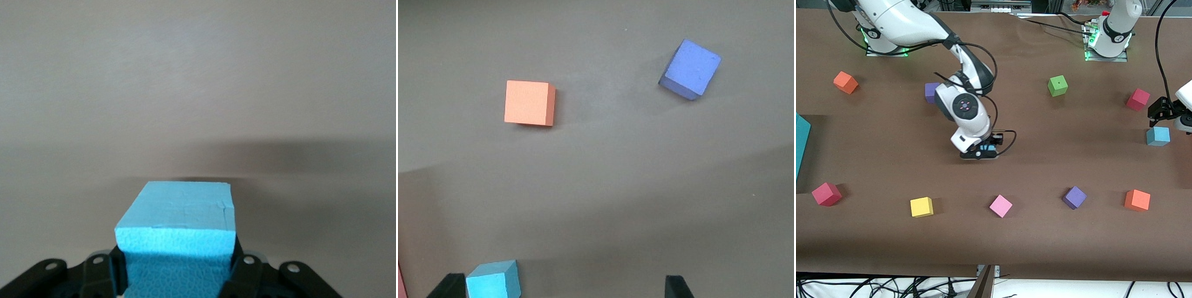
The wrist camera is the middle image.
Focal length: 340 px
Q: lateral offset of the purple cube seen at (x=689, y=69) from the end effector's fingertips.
15.0cm to the right

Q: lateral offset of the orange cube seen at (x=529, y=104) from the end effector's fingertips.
7.4cm to the left

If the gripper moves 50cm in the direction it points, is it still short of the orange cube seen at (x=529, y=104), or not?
No

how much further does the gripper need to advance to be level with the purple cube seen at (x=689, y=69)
Approximately 31.5cm

